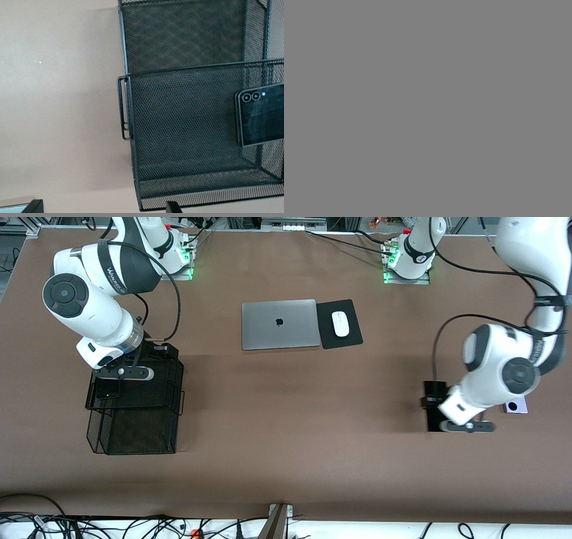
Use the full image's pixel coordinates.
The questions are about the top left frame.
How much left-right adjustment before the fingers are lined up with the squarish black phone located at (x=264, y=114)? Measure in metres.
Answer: 0.215 meters right
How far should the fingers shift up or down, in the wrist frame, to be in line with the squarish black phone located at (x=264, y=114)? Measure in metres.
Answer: 0.067 meters up
